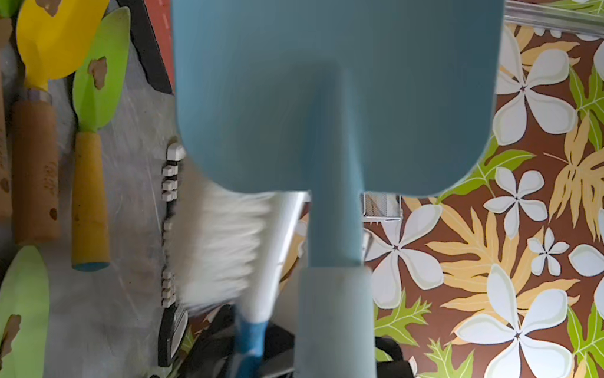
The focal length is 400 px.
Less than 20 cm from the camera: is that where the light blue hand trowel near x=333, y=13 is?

Yes

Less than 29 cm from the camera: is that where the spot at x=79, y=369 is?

No

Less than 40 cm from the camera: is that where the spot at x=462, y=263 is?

No

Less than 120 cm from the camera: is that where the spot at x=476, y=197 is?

Yes

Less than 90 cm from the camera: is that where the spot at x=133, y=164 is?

Yes

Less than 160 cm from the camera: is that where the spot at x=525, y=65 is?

Yes

